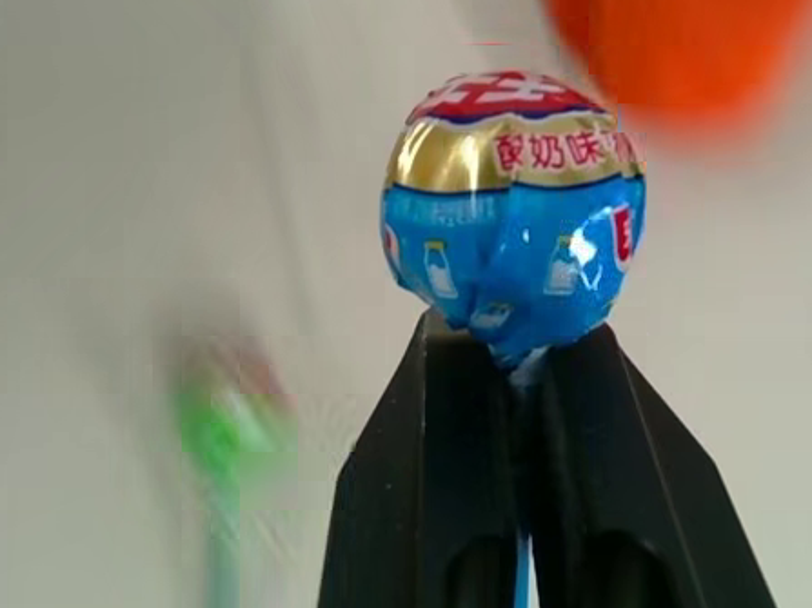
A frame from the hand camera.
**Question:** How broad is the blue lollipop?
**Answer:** 0.029 m.

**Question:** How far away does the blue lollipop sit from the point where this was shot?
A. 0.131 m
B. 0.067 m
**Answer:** B

